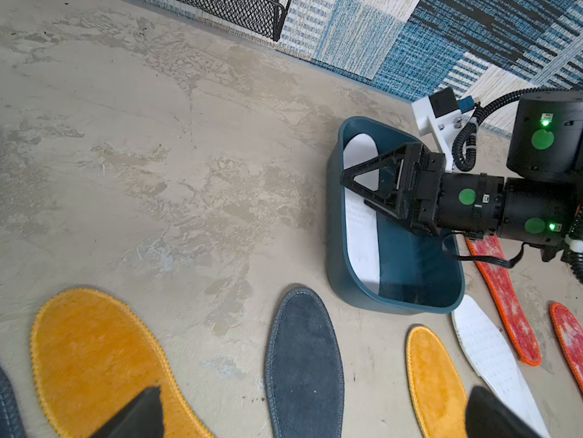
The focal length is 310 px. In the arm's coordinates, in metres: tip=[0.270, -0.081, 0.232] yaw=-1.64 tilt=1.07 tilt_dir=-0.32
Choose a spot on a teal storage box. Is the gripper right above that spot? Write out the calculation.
Teal storage box: at (421, 275)
Spot straight below the gripper: (216, 417)
Gap right in the picture ≈ 0.242 m
Gap up in the picture ≈ 0.154 m
Picture right, in the arm's axes = (cos(yaw), sin(yaw)) = (cos(-1.64), sin(-1.64)) = (-0.069, -0.998)
Picture up, in the arm's axes = (-sin(yaw), cos(yaw)) = (0.998, -0.069)
Move = gap right * picture right + gap up * picture up = 0.242 * (-0.069, -0.998) + 0.154 * (0.998, -0.069) = (0.137, -0.252) m
Target = tip + move = (0.270, -0.081) + (0.137, -0.252) = (0.407, -0.333) m
Length of the move = sqrt(0.137^2 + (-0.252)^2) = 0.287 m
Lined up (within 0.02 m)? 0.287 >= 0.02, so no
